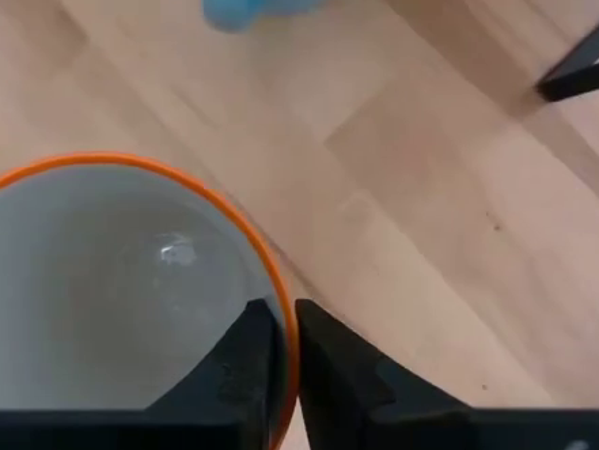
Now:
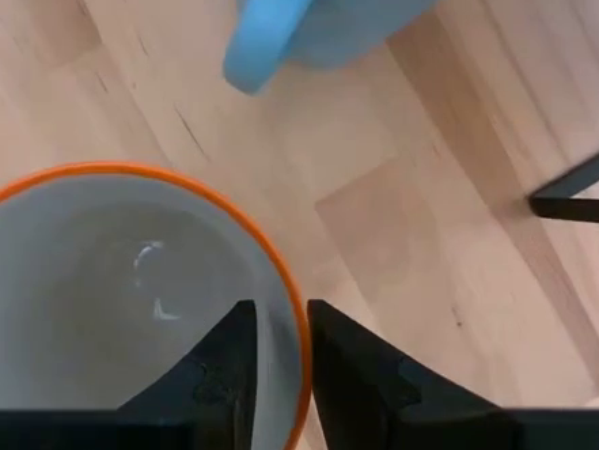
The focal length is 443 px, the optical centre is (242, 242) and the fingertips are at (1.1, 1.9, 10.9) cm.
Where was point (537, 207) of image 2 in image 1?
[548, 92]
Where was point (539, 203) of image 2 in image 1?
[550, 86]
